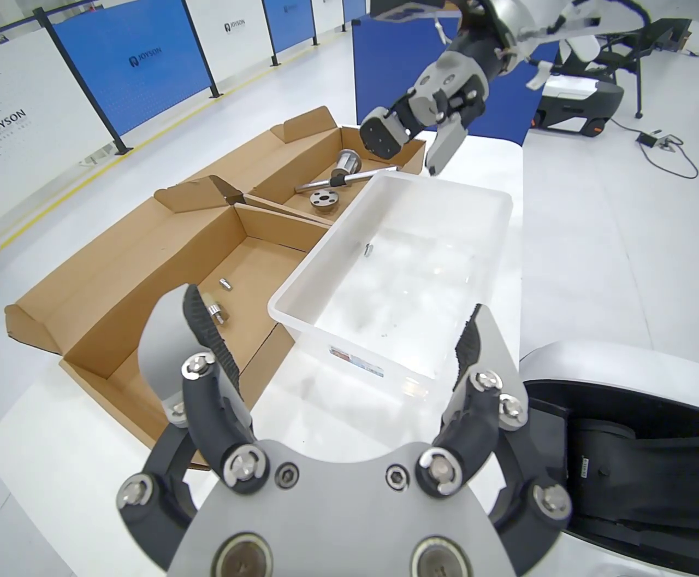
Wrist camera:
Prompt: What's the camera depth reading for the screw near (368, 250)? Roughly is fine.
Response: 43 centimetres

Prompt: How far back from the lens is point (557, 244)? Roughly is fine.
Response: 121 centimetres

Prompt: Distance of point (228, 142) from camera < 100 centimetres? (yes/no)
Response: No

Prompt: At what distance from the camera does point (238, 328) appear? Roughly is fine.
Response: 36 centimetres

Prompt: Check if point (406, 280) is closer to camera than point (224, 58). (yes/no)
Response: Yes

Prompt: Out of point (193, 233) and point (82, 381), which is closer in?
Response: Point (82, 381)

